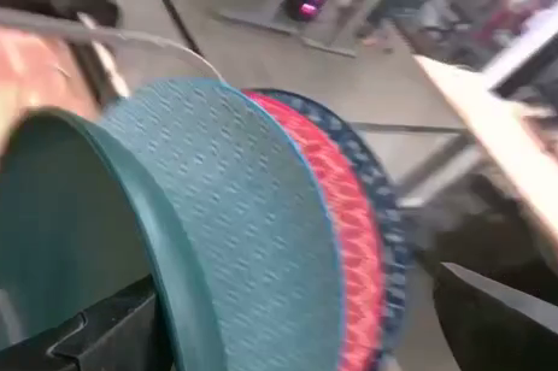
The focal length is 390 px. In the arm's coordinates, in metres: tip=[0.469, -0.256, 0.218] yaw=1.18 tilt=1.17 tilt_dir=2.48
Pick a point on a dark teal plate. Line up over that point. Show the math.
Dark teal plate: at (62, 241)
Where the gripper would land: below the image
Offset right in the image ≈ -0.070 m
Offset up in the image ≈ 0.045 m
Image right, in the arm's axes = (cos(yaw), sin(yaw)) = (cos(1.18), sin(1.18)) = (0.381, 0.925)
Image up, in the arm's axes = (-sin(yaw), cos(yaw)) = (-0.925, 0.381)
Move = offset right × image right + offset up × image up = -0.070 × (0.381, 0.925) + 0.045 × (-0.925, 0.381) = (-0.068, -0.048) m
New position = tip + move = (0.469, -0.256) + (-0.068, -0.048) = (0.401, -0.304) m
Distance to move = √((-0.068)² + (-0.048)²) = 0.083 m
Already lined up (within 0.02 m)? 0.083 ≥ 0.02, so no
